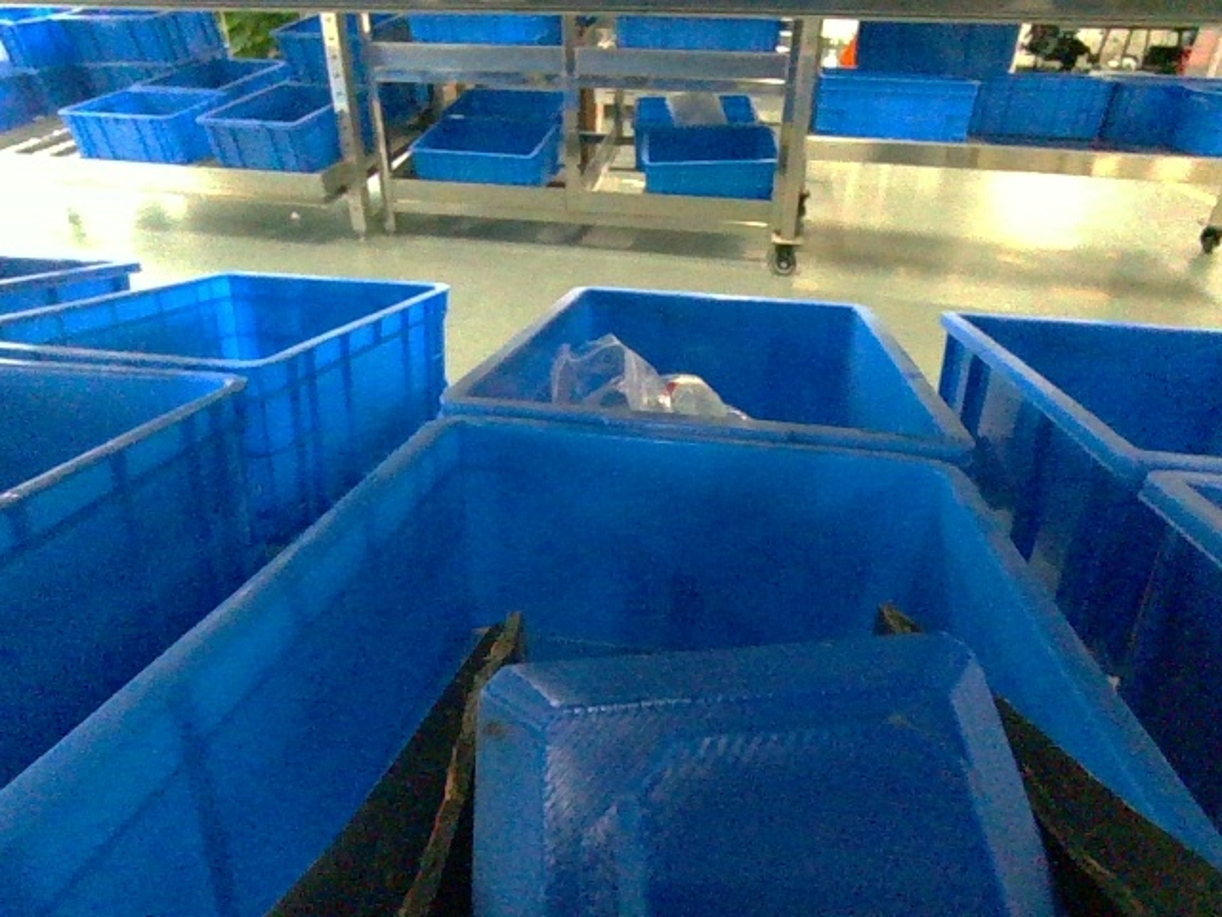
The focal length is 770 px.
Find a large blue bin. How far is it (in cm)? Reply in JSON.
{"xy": [808, 344], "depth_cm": 89.5}
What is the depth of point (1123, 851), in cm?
6.2
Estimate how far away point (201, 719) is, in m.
0.257
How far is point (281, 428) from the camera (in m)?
0.624
